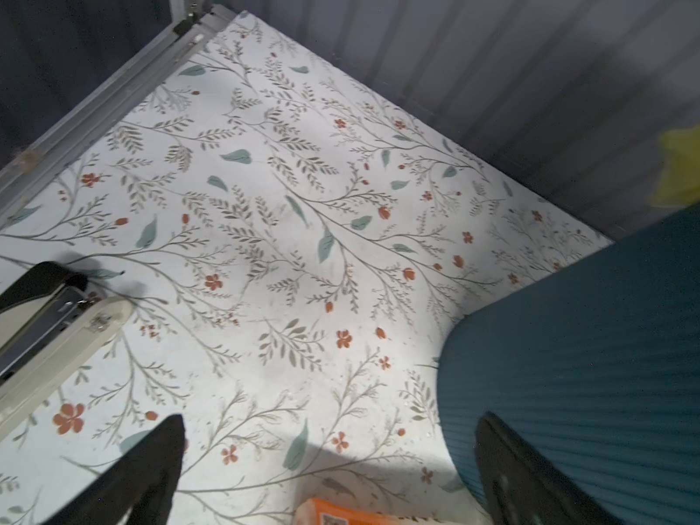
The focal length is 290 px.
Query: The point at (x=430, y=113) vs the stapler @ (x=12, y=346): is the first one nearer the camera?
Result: nope
